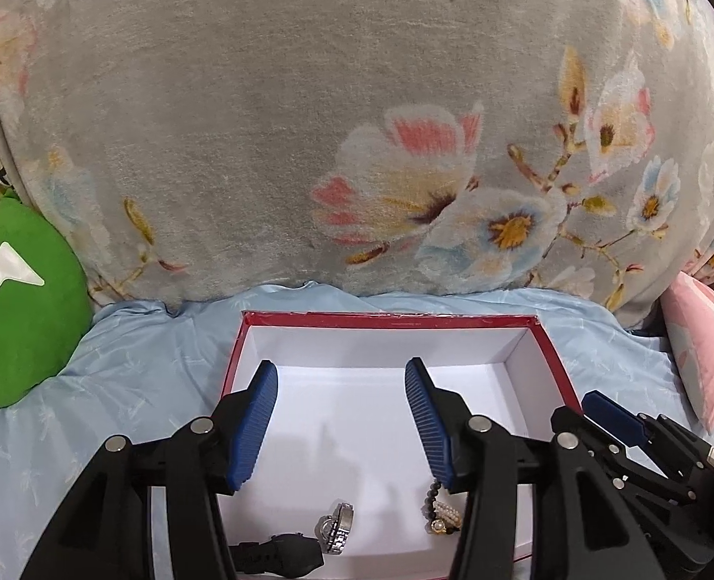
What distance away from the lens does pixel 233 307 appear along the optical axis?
38.8 centimetres

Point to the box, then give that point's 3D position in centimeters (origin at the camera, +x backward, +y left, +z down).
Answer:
(390, 318), at (-30.7, -3.4, 2.9)

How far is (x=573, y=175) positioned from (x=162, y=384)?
0.571 meters

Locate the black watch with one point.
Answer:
(279, 554)

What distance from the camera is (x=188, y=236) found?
1.088ft

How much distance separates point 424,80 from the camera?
225 millimetres

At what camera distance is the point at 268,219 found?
13.17 inches

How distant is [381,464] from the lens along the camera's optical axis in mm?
273

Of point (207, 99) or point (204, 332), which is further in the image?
point (204, 332)

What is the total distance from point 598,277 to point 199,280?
673 mm

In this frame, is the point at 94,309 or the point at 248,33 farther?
the point at 94,309

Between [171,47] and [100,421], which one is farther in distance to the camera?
[100,421]

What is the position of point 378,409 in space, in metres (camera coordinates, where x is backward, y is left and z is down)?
(-0.320, -0.025, 0.130)

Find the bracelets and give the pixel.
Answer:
(442, 510)

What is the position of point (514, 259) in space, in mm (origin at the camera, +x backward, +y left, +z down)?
(-418, -235, -44)

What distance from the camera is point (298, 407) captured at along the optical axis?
31.3 centimetres

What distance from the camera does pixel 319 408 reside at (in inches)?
12.39

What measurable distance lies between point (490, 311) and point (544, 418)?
19.4 cm

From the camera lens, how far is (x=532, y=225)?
367 millimetres

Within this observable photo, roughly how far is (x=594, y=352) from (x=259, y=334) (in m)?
0.508
